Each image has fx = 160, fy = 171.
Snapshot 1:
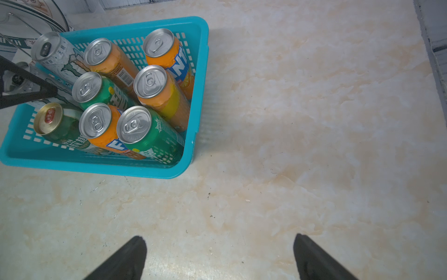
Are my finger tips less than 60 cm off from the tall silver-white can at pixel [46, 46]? Yes.
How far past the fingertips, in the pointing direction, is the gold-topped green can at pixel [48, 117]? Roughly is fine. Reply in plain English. Something like 18 cm.
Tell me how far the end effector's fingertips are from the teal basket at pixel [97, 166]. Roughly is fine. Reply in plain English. The gap is 23 cm.
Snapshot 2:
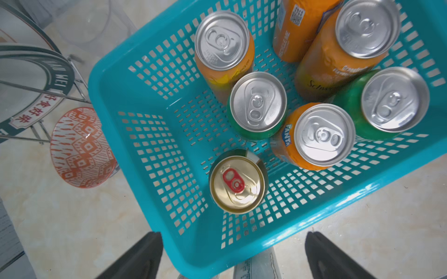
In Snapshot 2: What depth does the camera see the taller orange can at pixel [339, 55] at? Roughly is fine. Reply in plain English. It's about 15 cm away.
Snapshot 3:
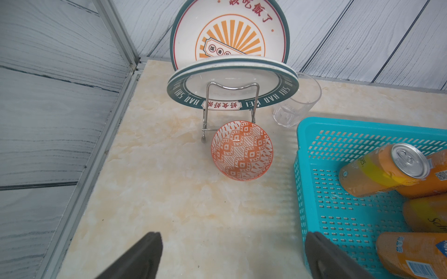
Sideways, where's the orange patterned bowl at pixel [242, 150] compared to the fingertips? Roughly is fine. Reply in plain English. My estimate is 3 cm to the right.
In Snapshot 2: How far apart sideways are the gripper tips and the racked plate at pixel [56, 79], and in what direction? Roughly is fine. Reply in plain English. That's 26 cm to the left.
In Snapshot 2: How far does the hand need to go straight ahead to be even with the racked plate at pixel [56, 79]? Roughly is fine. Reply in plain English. 19 cm ahead.
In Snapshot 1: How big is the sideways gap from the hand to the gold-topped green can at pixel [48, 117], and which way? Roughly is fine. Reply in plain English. About 28 cm to the left.
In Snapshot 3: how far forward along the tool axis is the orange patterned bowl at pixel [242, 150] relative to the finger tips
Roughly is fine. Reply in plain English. About 23 cm along the axis.
